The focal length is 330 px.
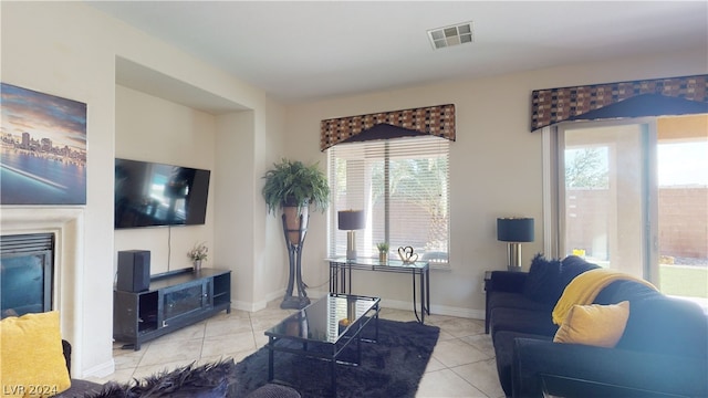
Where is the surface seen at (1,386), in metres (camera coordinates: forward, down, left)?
(1.26, 0.71, 1.33)

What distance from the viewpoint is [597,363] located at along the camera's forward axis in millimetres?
1567

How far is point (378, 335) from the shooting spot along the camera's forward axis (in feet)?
10.5

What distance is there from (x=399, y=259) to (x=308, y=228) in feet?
4.50

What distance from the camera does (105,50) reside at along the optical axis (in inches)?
100

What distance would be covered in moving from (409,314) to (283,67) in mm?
3131

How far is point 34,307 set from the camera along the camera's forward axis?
86.3 inches

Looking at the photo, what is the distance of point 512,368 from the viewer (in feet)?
5.79

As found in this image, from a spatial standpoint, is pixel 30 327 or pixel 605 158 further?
pixel 605 158

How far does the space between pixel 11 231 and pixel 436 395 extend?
292 cm

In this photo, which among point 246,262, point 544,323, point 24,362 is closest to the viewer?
point 24,362

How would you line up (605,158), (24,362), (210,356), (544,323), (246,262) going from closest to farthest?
(24,362), (544,323), (210,356), (605,158), (246,262)

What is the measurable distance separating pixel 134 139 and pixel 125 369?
2138 millimetres

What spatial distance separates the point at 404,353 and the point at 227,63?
10.7 feet

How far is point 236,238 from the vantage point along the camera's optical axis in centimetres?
416

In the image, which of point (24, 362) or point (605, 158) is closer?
point (24, 362)

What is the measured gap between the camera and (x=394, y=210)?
426 centimetres

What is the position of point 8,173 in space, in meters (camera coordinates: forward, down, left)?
(1.99, -0.16, 2.07)

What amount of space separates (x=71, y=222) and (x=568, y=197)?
174 inches

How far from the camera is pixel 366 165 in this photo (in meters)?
4.41

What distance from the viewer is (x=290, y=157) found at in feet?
15.7

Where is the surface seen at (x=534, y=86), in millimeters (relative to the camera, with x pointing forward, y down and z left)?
(3609, -1220, -1966)

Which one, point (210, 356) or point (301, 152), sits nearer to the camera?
point (210, 356)
